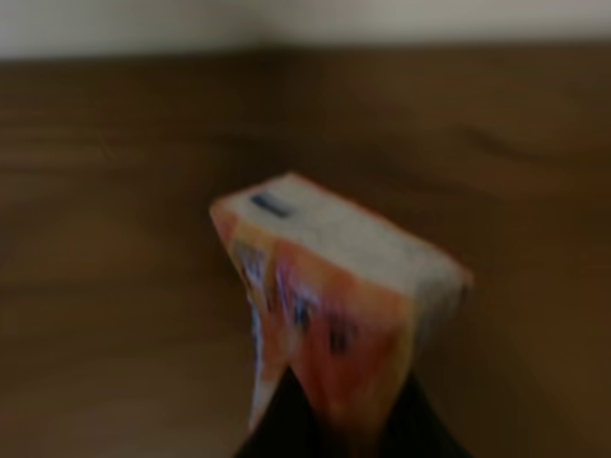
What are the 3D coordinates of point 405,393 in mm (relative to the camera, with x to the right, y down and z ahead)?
(17, 27, 67)

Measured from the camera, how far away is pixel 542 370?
0.748 feet

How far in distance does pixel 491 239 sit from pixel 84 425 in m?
0.229

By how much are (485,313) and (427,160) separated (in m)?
0.096

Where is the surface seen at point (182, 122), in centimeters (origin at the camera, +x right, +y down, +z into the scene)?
(-6.4, -5.6, 22.3)

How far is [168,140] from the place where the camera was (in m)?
0.219

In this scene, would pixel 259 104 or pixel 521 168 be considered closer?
pixel 259 104

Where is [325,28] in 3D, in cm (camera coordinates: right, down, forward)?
(1.2, -11.7, 24.0)

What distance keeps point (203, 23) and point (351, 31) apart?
0.087 meters

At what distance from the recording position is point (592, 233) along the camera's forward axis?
0.258 m

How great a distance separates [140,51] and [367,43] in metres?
0.132

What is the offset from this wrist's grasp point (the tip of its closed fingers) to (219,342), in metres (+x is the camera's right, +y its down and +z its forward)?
(-0.048, 0.020, 0.106)

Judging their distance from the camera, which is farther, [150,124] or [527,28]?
[527,28]

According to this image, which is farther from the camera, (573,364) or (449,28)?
(449,28)

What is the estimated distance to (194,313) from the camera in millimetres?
201

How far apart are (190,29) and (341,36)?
0.288 feet

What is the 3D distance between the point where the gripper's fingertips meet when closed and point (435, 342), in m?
0.145

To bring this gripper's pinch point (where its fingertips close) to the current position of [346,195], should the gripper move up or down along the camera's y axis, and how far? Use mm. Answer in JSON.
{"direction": "up", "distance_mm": 53}

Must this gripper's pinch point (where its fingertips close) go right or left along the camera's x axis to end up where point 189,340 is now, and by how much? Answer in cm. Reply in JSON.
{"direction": "left", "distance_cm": 6.2}

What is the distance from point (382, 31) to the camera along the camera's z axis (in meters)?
0.252

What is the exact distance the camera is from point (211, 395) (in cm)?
19.4

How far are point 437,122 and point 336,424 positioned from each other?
22.7 centimetres

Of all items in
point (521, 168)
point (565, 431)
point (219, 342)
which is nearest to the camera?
point (219, 342)

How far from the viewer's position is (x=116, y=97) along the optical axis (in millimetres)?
219

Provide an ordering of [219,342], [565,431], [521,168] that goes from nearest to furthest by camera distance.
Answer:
[219,342]
[565,431]
[521,168]

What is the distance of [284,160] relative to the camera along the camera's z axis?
0.749ft

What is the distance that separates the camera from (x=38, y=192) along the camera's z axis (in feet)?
0.660
